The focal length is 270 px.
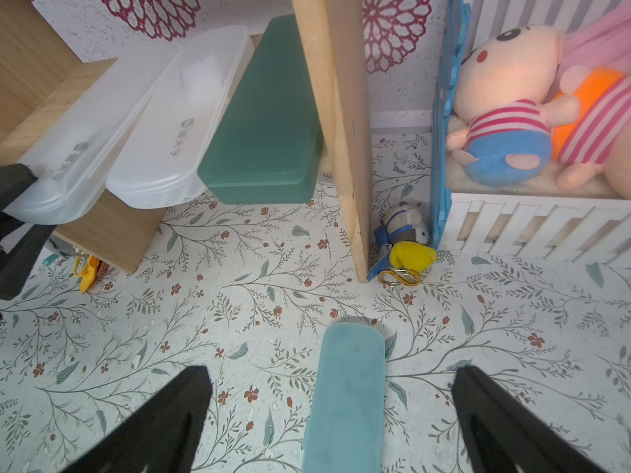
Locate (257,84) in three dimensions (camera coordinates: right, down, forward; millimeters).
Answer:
(-43, -108, 201)

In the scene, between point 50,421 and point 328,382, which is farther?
point 50,421

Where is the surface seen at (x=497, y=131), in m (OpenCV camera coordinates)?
(0.203, -0.109, 0.279)

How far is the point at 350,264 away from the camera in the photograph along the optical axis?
1.229ft

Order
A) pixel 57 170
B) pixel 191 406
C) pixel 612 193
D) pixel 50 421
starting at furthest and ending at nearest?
pixel 50 421 > pixel 612 193 > pixel 57 170 > pixel 191 406

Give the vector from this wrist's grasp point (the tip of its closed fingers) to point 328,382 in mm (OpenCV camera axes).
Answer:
(9, 103, 203)

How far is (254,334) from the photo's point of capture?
0.357m

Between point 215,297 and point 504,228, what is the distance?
0.388 metres

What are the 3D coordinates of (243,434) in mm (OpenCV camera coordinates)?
(-79, 205, 303)

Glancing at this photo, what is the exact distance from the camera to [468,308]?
1.014 ft

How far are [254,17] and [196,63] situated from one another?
0.834 ft

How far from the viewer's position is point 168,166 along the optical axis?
0.184 meters

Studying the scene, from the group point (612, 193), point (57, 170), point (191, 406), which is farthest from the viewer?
point (612, 193)

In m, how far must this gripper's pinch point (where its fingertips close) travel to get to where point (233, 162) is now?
0.126

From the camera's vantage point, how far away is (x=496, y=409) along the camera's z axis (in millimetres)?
71

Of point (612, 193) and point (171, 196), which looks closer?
point (171, 196)

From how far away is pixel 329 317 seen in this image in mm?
345

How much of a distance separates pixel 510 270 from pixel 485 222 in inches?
3.26

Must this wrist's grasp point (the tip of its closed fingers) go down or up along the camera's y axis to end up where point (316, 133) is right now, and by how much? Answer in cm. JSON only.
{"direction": "up", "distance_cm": 11.0}

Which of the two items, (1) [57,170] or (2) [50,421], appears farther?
(2) [50,421]

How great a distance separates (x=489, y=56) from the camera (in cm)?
28.2

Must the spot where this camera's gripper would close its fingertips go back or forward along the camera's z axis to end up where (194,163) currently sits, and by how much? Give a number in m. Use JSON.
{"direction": "forward", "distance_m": 0.088}

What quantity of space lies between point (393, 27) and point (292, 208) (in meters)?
0.309

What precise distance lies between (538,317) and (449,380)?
124 millimetres

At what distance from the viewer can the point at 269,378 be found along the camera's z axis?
325 millimetres

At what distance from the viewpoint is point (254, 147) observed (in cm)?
16.6

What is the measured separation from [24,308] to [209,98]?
1.715ft
